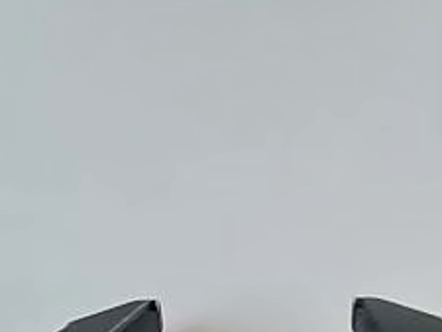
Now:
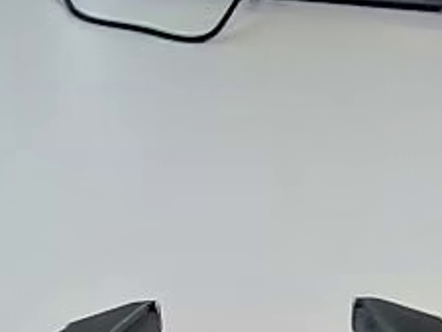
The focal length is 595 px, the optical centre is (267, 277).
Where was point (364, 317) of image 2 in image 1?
on the gripper
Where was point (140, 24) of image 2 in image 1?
out of view
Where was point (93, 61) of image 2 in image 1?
out of view
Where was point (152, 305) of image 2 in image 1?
on the gripper
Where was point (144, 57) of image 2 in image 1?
out of view
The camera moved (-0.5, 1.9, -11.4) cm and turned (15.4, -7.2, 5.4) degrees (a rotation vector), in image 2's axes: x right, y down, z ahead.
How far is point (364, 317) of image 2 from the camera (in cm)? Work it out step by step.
Same point in image 1: it moves with the camera, so can't triangulate
Depth ≈ 9.7 cm
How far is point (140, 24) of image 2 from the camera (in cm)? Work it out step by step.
Same point in image 1: out of view, so can't triangulate
Depth ≈ 43.3 cm
